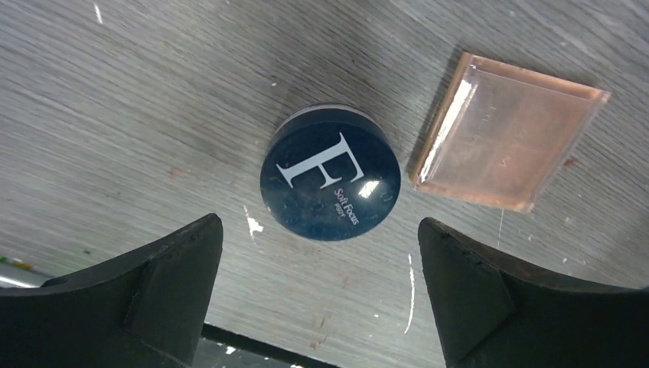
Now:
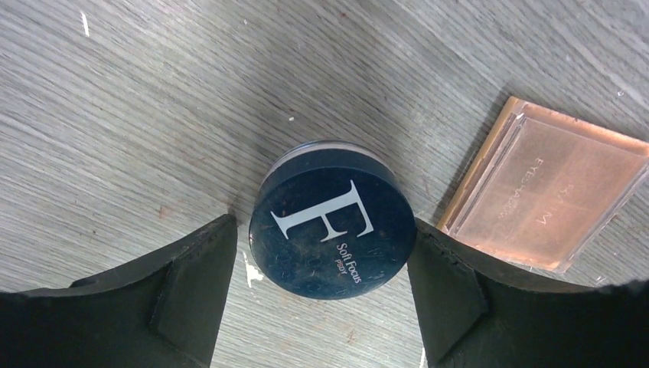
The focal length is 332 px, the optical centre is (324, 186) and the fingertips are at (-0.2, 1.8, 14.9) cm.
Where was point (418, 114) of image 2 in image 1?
[383, 73]
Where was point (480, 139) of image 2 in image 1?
[441, 93]
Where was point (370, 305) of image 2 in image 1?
[360, 252]
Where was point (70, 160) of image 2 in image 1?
[94, 131]
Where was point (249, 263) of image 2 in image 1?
[251, 215]
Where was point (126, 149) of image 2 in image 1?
[139, 119]
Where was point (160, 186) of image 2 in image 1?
[169, 150]
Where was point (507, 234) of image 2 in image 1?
[472, 178]
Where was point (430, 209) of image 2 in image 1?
[403, 160]
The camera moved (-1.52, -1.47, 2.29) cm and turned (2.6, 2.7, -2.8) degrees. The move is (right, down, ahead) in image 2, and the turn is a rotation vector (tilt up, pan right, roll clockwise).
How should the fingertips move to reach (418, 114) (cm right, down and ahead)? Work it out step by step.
Match in image 1: (383, 73)
Lens distortion: small
With the camera's turn undone = (383, 73) rotated by (-2.6, -2.7, 2.8) degrees = (371, 93)
Shift in x = 371 - 418 = -47 px
Pixels from centre = 371 - 324 = 47 px
Depth = (focal length × move right - pixels from centre × move ahead) / shift = (332 × (-1.52) - 47 × 2.29) / (-47) = (-504.64 - 107.63) / (-47) = -612.27 / (-47) = 13.0 cm
Right of the camera = (x - centre x) × depth / focal length = (418 - 324) × 13.0 / 332 = 3.7 cm
Down from the camera = (y - centre y) × depth / focal length = (114 - 186) × 13.0 / 332 = -2.8 cm
From the fingertips = (right, down, depth) - fingertips = (3.7, -2.8, 13.0) - (-0.2, 1.8, 14.9) = (3.9, -4.6, -1.9) cm
Between the fingers? no
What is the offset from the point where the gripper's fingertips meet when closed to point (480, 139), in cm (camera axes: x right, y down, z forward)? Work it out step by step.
Match in image 1: (441, 93)
Lens distortion: small
With the camera's turn undone = (441, 93) rotated by (-2.6, -2.7, 2.8) degrees = (426, 116)
Shift in x = 426 - 480 = -54 px
Pixels from centre = 426 - 324 = 102 px
Depth = (focal length × move right - pixels from centre × move ahead) / shift = (332 × (-1.52) - 102 × 2.29) / (-54) = (-504.64 - 233.58) / (-54) = -738.22 / (-54) = 13.7 cm
Right of the camera = (x - centre x) × depth / focal length = (480 - 324) × 13.7 / 332 = 6.4 cm
Down from the camera = (y - centre y) × depth / focal length = (139 - 186) × 13.7 / 332 = -1.9 cm
From the fingertips = (right, down, depth) - fingertips = (6.4, -1.9, 13.7) - (-0.2, 1.8, 14.9) = (6.6, -3.7, -1.2) cm
Between the fingers? no
